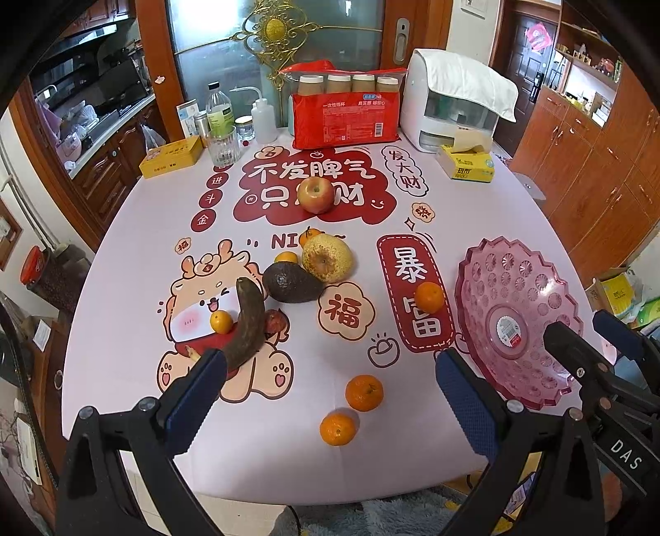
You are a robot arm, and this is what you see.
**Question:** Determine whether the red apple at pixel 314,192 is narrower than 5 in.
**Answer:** yep

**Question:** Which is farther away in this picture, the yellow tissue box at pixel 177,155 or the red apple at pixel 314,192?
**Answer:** The yellow tissue box is the more distant one.

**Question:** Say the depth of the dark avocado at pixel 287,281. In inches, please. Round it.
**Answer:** Somewhere near 13 in.

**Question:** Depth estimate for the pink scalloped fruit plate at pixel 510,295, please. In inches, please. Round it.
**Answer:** Close to 14 in.

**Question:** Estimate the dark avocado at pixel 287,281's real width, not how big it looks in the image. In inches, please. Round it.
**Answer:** My estimate is 3 in.

